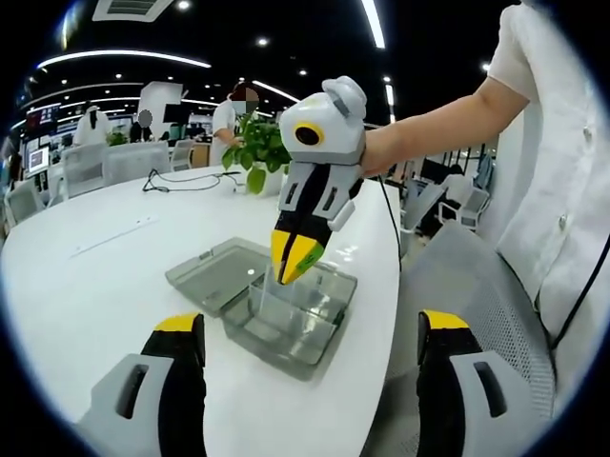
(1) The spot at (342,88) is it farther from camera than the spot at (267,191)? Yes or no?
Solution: No
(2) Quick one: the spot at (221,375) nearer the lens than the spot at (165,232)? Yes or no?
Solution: Yes
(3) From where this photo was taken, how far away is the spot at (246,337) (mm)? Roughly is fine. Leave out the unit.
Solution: 168
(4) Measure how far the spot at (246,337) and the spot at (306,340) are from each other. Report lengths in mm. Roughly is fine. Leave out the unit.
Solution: 82
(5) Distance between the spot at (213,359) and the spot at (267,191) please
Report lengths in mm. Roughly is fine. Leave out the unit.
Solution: 627
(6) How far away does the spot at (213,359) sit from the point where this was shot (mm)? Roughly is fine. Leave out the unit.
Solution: 165
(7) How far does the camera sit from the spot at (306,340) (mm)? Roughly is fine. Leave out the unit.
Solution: 218
